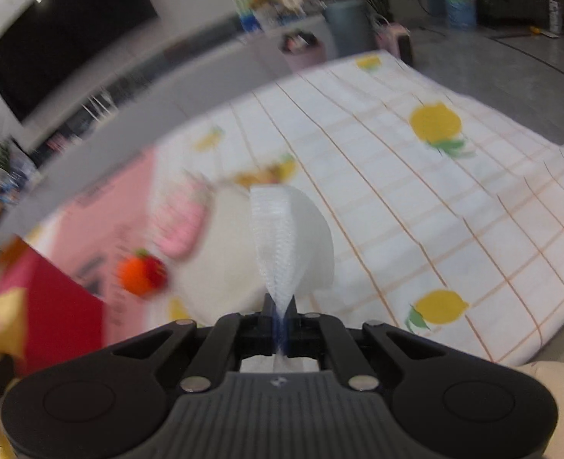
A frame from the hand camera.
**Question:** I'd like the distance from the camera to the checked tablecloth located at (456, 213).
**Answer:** 232 millimetres.

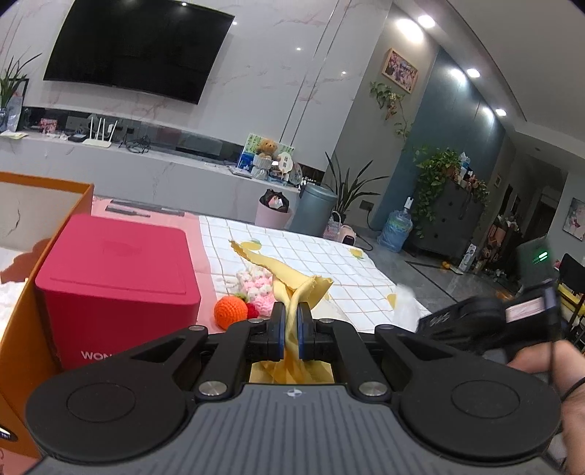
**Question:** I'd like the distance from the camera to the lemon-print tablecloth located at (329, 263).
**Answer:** 647 millimetres.

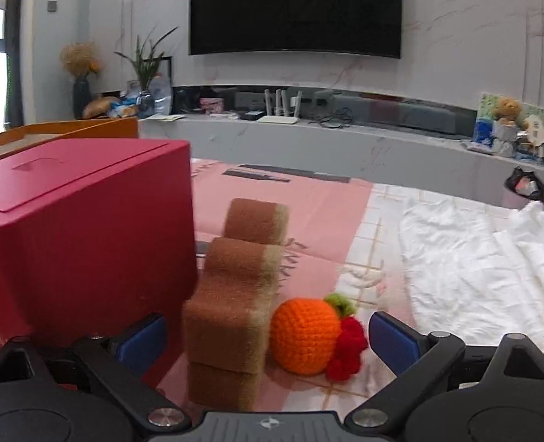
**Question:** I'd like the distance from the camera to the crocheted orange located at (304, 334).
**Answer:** 184 millimetres.

